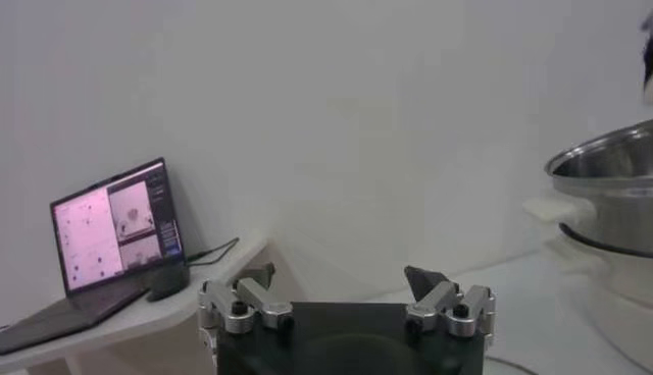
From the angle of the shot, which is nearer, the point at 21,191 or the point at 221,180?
the point at 221,180

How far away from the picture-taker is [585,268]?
343mm

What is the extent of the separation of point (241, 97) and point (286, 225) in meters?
0.296

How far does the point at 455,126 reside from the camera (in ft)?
2.144

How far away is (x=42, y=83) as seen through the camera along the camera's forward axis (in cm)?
80.9

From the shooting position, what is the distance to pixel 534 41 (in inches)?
23.67

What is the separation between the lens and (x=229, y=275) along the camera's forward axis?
576 millimetres

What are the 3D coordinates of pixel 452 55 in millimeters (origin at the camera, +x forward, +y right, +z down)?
(632, 236, -253)

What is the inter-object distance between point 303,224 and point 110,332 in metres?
0.395

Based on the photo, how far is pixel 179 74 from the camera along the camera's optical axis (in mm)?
742

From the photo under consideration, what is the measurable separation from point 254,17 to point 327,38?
160 mm

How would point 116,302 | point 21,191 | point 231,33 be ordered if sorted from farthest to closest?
point 21,191
point 231,33
point 116,302

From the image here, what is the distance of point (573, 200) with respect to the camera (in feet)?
1.116

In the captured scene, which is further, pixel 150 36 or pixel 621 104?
pixel 150 36

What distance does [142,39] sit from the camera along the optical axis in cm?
74.4

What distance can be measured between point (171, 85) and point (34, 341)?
0.537 m

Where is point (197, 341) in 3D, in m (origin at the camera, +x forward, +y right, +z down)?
(0.825, -0.323, 0.378)
